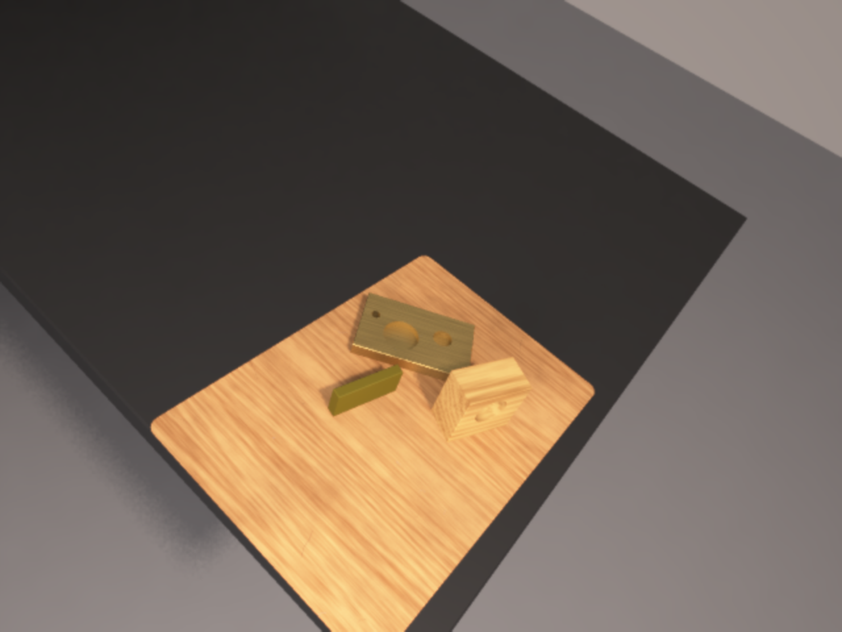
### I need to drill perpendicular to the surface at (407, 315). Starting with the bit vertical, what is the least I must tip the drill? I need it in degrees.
1

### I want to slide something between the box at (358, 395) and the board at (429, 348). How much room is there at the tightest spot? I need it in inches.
0.9

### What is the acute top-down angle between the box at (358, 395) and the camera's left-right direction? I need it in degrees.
35

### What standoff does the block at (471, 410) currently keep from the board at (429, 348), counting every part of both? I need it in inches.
0.6

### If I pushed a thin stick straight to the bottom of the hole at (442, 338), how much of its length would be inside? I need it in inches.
0.3

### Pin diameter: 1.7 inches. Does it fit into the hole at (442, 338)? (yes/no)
No.

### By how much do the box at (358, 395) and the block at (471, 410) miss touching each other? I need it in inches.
1.5

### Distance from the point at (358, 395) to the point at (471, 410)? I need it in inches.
4.1

